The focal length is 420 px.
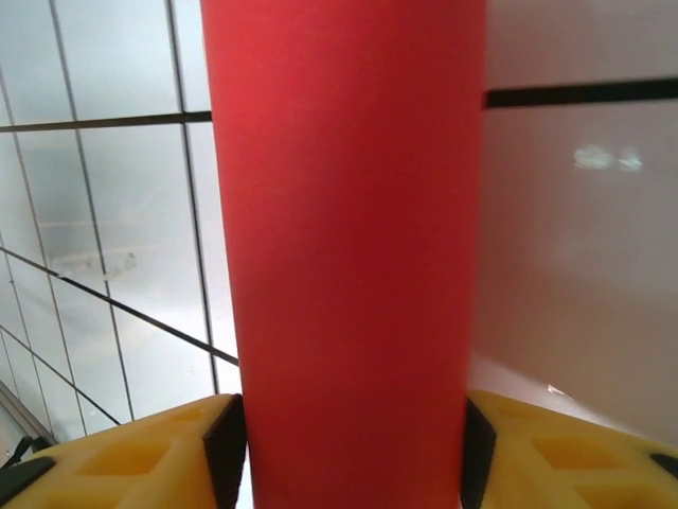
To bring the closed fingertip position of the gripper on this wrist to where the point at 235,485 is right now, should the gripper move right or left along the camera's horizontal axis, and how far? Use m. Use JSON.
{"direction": "left", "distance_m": 0.025}

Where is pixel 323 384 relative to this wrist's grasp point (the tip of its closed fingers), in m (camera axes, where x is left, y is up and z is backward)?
(0.005, 0.012, 0.018)

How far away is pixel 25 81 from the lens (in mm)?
246

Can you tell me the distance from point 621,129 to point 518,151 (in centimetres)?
1.9

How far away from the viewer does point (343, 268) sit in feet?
0.23

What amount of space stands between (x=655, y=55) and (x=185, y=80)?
142 mm

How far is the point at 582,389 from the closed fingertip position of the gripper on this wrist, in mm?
54

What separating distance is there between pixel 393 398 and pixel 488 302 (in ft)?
0.14

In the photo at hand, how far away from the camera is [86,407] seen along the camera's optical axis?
332 millimetres

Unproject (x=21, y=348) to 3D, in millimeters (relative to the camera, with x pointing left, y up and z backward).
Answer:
(317, -89, -415)

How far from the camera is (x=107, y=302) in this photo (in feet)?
0.83

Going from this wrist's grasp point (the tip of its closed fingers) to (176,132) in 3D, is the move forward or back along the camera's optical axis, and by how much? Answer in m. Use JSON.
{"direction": "forward", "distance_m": 0.073}

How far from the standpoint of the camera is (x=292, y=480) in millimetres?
83

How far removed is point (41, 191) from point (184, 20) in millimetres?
196

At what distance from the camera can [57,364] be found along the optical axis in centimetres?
35.1

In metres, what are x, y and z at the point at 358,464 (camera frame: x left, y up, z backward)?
(-0.004, -0.039, -0.078)

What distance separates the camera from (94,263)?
248mm

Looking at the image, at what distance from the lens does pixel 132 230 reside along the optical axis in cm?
20.9

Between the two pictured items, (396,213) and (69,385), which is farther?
(69,385)

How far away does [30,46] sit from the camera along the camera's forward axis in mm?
230

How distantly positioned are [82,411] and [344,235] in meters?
0.37

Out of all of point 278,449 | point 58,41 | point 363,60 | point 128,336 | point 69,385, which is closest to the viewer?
point 363,60

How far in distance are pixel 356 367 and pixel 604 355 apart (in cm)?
5.7

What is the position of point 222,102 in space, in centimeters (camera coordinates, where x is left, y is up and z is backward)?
(1.9, 2.6, -6.9)

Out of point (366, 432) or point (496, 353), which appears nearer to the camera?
point (366, 432)

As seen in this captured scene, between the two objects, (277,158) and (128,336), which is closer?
(277,158)

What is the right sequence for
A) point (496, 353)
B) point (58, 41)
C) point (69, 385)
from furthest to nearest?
point (69, 385)
point (58, 41)
point (496, 353)
